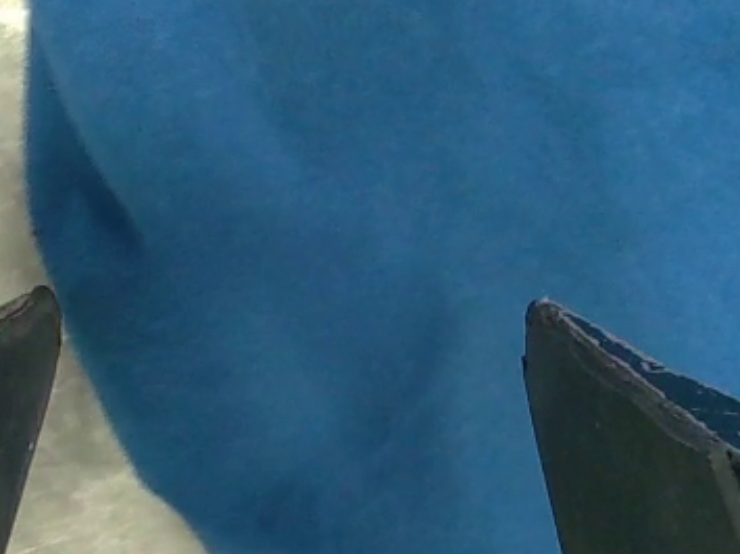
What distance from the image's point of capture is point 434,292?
18.8 cm

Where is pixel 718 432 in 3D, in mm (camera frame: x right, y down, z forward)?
(36, 16, 89)

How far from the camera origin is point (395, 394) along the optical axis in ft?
0.628

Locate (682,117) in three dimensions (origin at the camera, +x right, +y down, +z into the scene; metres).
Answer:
(0.073, -0.038, 0.193)

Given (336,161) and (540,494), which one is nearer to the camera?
(336,161)

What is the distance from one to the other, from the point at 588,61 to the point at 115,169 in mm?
105

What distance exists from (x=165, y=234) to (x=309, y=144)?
3.5cm

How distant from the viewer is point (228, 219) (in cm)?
16.8

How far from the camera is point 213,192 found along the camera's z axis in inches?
6.53

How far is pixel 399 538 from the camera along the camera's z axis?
7.95 inches

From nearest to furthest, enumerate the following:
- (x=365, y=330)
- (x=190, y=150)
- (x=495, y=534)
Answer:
(x=190, y=150)
(x=365, y=330)
(x=495, y=534)

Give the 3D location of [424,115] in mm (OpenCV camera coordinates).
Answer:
(11, -35, 174)

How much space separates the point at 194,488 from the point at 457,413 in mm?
63

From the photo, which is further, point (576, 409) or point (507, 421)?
point (507, 421)

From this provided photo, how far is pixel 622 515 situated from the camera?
104 millimetres

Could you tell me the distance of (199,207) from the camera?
0.166 meters

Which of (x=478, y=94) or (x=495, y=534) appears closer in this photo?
(x=478, y=94)

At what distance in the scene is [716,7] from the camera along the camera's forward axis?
18.8cm

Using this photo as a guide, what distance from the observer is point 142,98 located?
157 millimetres

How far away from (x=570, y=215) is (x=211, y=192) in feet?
0.273

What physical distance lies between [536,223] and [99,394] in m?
0.104

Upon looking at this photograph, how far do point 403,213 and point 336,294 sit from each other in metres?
0.023

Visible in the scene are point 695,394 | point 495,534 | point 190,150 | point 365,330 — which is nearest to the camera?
point 695,394
